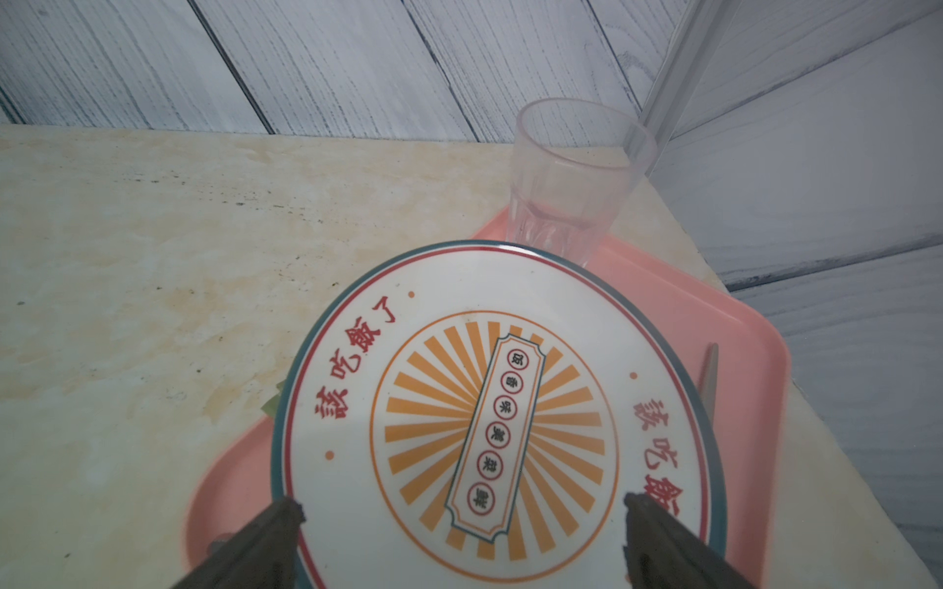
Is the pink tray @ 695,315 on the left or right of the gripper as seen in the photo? The pink tray @ 695,315 lies to the gripper's right.
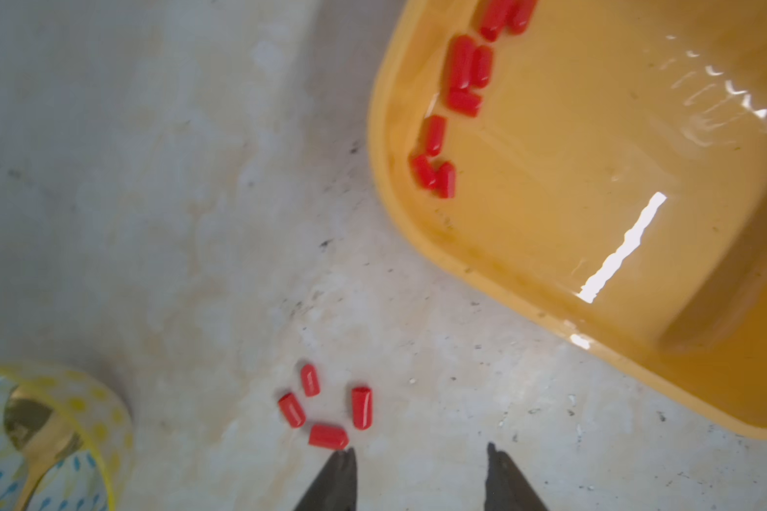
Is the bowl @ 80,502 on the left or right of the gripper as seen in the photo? The bowl @ 80,502 lies to the gripper's left.
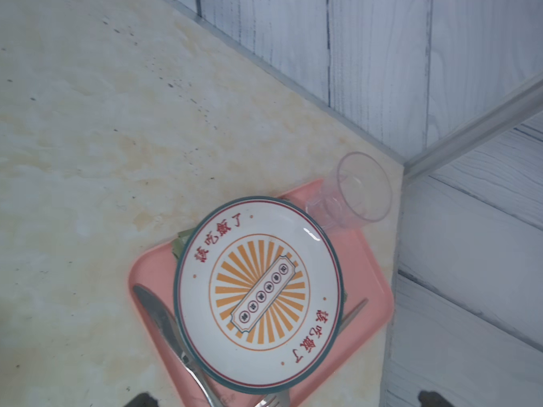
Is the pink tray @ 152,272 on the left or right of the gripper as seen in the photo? The pink tray @ 152,272 lies to the gripper's left.
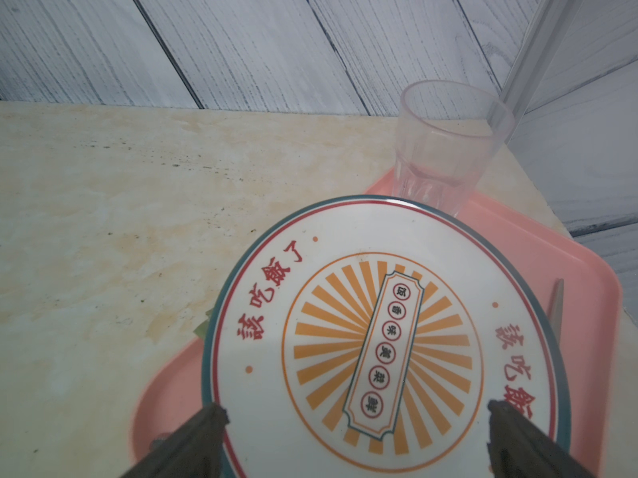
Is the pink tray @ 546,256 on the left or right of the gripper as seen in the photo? The pink tray @ 546,256 lies to the gripper's right.
